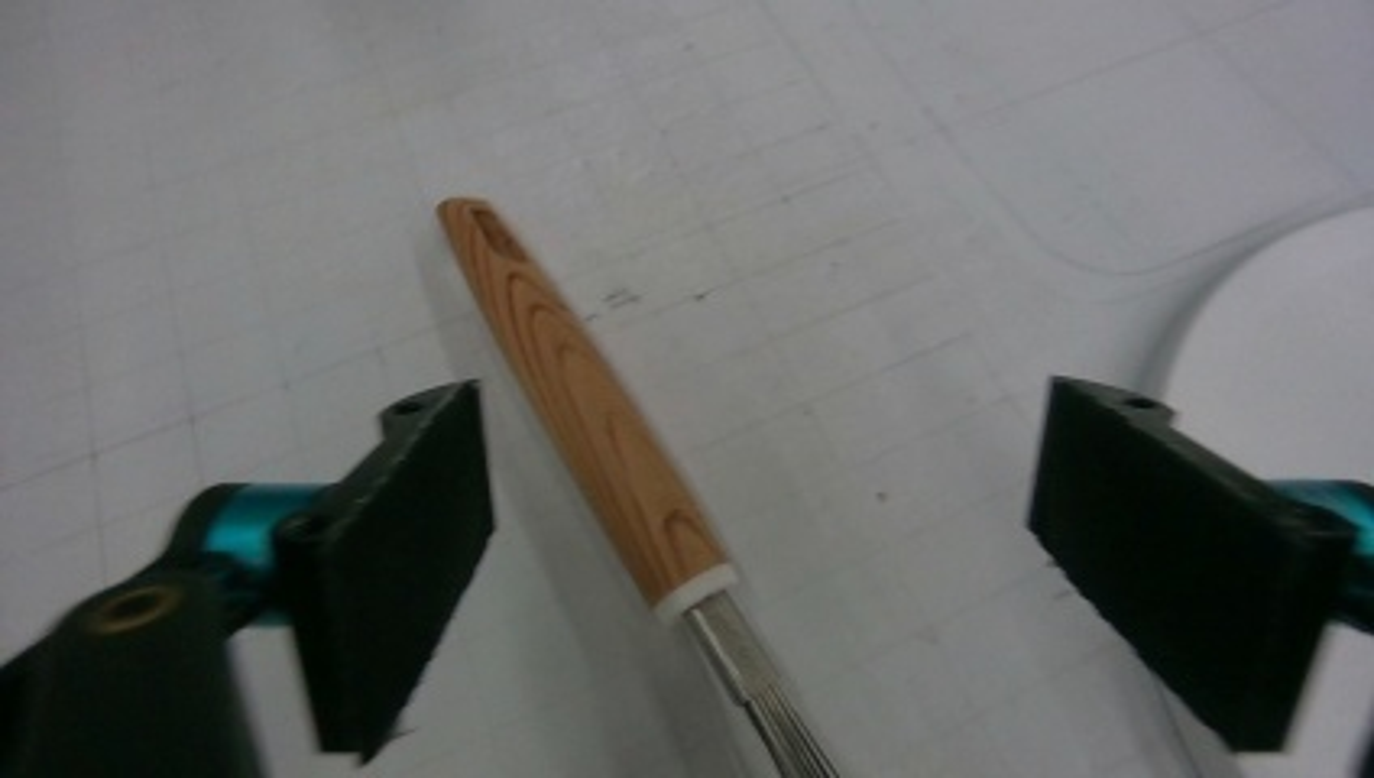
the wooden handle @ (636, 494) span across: 1.9 centimeters
